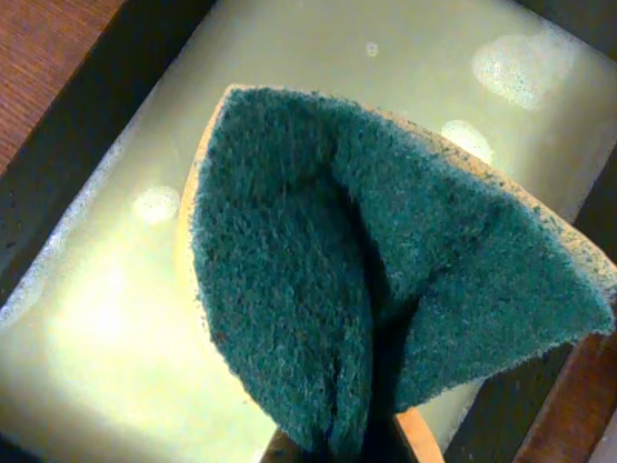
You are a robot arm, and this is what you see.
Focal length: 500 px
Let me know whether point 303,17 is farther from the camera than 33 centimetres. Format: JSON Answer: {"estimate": false}
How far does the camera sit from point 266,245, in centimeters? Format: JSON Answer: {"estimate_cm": 7.2}
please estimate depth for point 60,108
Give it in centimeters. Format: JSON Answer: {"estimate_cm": 17.0}
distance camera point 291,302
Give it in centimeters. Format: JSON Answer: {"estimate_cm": 7.2}
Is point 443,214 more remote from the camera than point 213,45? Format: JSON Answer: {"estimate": false}
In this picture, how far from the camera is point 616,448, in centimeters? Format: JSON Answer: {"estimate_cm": 19.0}
